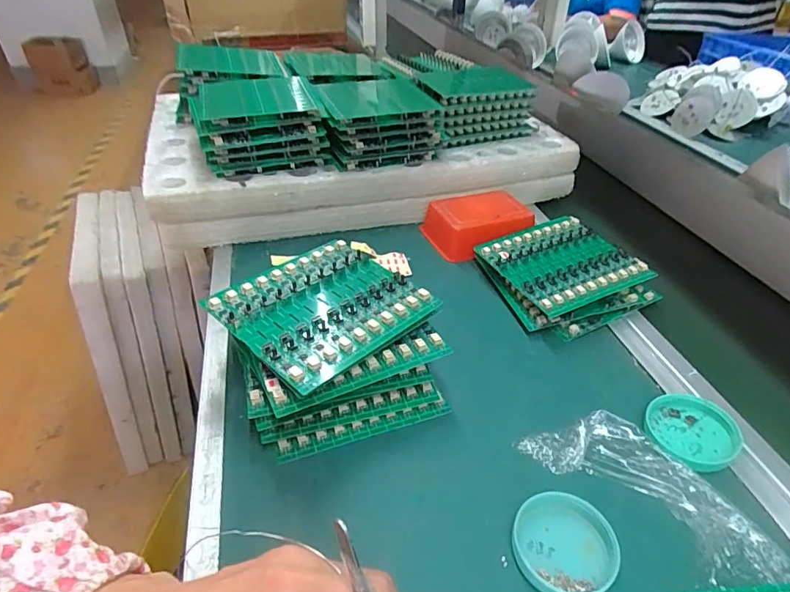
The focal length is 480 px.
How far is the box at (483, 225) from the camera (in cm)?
59.7
